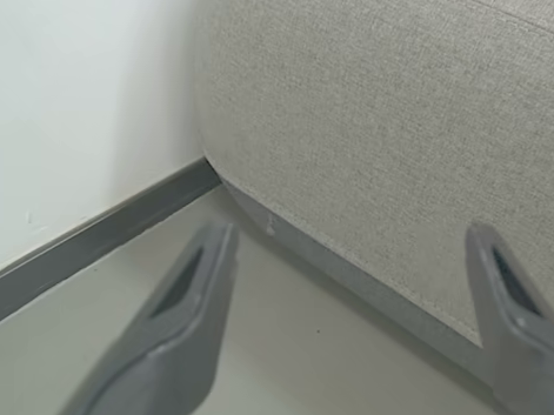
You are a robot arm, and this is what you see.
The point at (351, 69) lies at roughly 14.1 in from the camera.
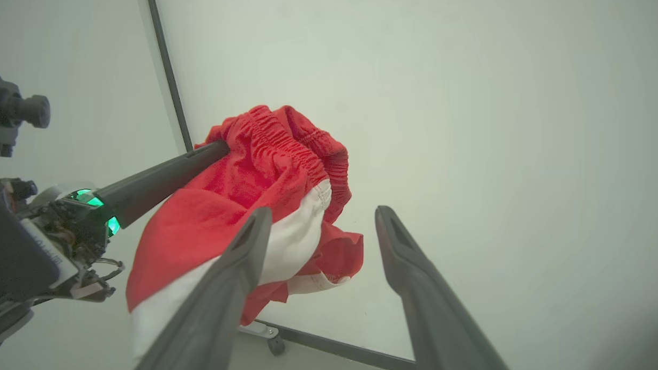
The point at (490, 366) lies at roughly 2.0 in from the camera.
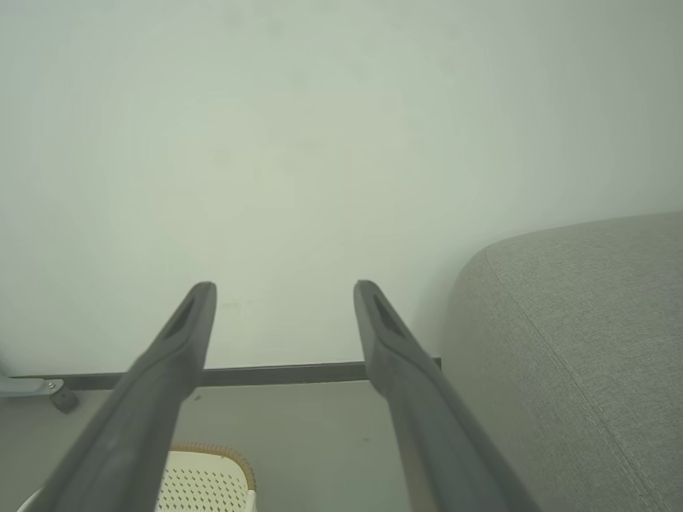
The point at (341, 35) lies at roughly 17.1 in from the camera.
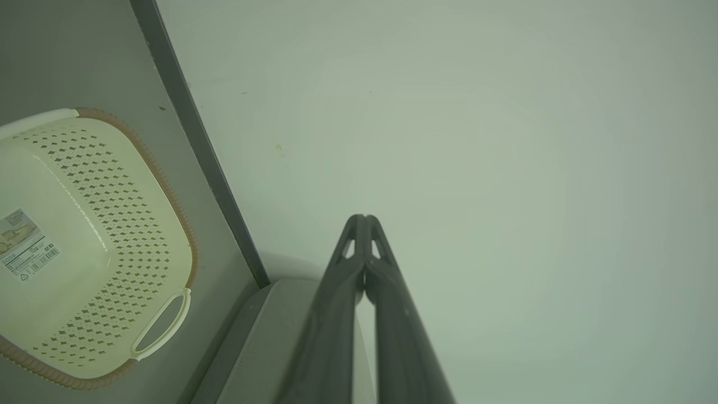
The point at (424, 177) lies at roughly 16.3 in from the camera.
